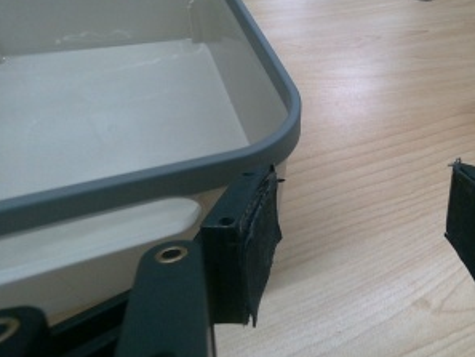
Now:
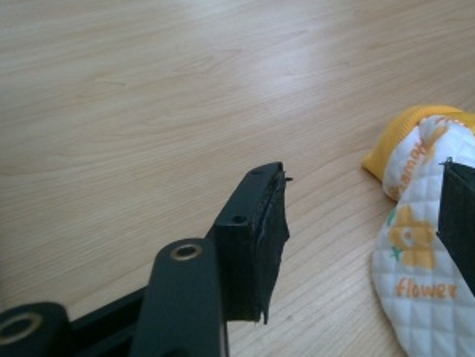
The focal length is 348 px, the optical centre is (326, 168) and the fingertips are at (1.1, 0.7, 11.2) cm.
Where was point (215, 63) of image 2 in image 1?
[362, 42]
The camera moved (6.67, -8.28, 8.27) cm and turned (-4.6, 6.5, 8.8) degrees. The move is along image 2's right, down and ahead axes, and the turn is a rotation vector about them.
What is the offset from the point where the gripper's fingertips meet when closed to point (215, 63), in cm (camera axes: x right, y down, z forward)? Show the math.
Same point in image 1: (362, 42)
Lens distortion: small
With the camera's turn undone = (362, 42) rotated by (4.6, -6.5, -8.8) degrees = (301, 9)
Parallax in x = 301 - 215 = 86 px
Pixels from centre = 301 - 326 = -25 px
Depth = (focal length * move right - pixels from centre * move ahead) / parallax = (348 * 6.67 - (-25) * 8.27) / 86 = (2321.16 - (-206.75)) / 86 = 2527.91 / 86 = 29.4 cm
Right of the camera: about -9.5 cm
Down from the camera: about -9.0 cm
From the fingertips = (right, down, depth) - fingertips = (-9.5, -9.0, 29.4) - (1.1, 0.7, 11.2) = (-10.6, -9.7, 18.2) cm
Between the fingers? no
